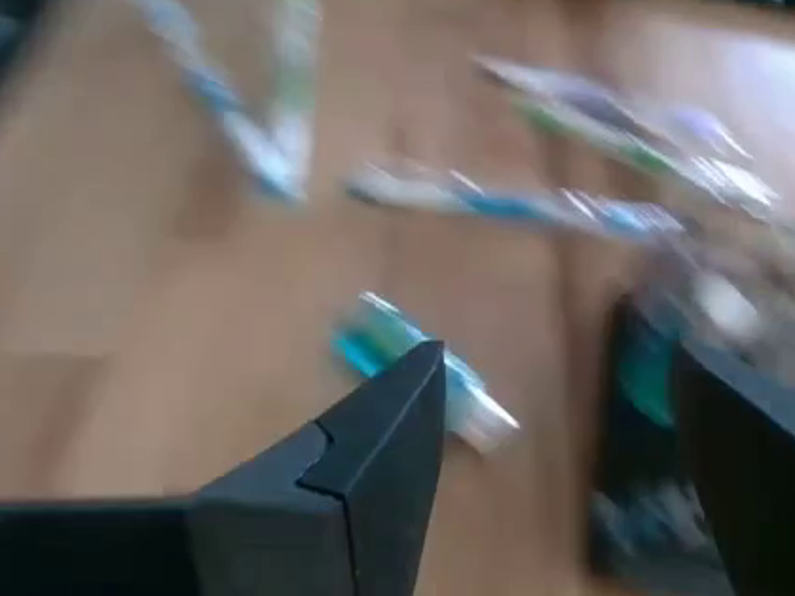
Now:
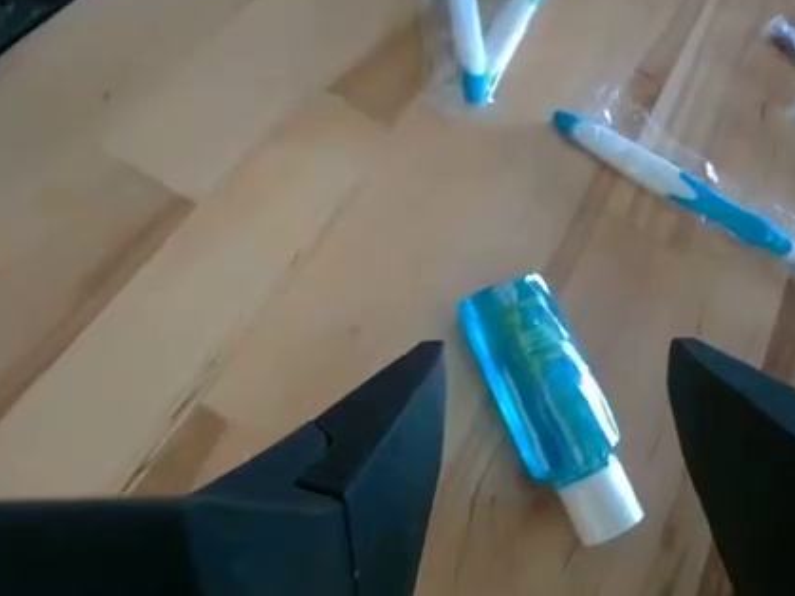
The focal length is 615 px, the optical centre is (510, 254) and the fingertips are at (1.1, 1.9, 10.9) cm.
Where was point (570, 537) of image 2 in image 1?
[473, 454]
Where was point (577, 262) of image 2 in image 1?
[399, 275]
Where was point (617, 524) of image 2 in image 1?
[501, 433]
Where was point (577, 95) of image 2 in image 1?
[358, 166]
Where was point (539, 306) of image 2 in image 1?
[383, 311]
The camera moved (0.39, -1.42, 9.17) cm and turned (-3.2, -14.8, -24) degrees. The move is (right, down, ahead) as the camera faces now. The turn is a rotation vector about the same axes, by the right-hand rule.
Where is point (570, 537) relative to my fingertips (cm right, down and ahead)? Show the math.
Match in image 1: (473, 454)
Lens distortion: small
With the camera's turn undone = (473, 454) rotated by (3.2, 14.8, 24) degrees = (557, 419)
Disparity in y = 419 - 537 = -118 px
Pixels from centre = 419 - 254 = 165 px
Depth = (focal length * move down - pixels from centre * move ahead) / disparity = (615 * (-1.42) - 165 * 9.17) / (-118) = (-873.3 - 1513.05) / (-118) = -2386.35 / (-118) = 20.2 cm
Right of the camera = (x - centre x) * depth / focal length = (570 - 510) * 20.2 / 615 = 2.0 cm
Down from the camera = (y - centre y) * depth / focal length = (537 - 254) * 20.2 / 615 = 9.3 cm
From the fingertips = (right, down, depth) - fingertips = (2.0, 9.3, 20.2) - (1.1, 1.9, 10.9) = (0.9, 7.4, 9.3) cm
If I closed now, would that point be between the fingertips? no
